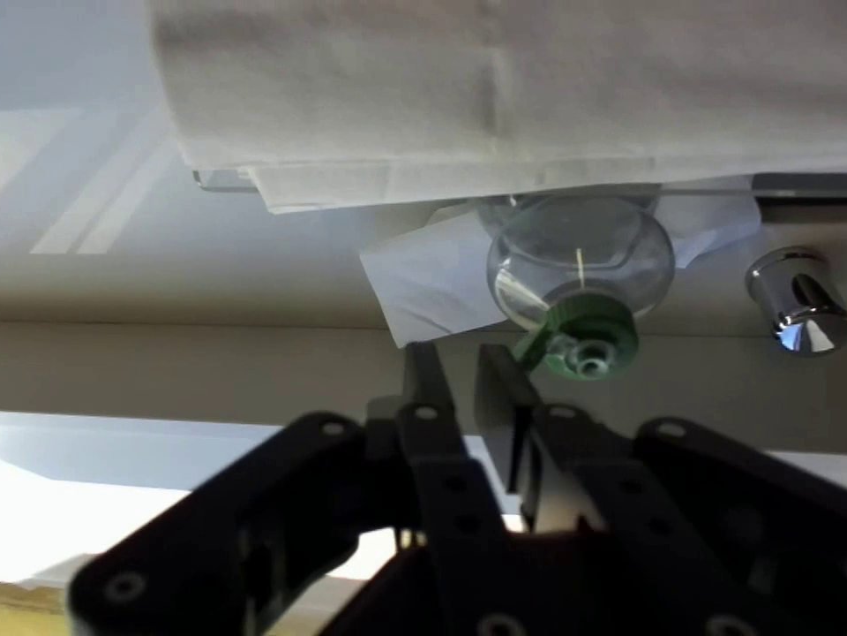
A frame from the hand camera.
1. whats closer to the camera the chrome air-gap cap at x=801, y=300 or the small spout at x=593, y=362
I'd say the small spout.
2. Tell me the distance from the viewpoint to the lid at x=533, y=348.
Depth: 21.8 cm.
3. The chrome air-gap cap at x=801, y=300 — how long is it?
Probably 7.0 cm.
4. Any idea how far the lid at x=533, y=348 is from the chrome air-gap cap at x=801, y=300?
Roughly 27.8 cm in a straight line.
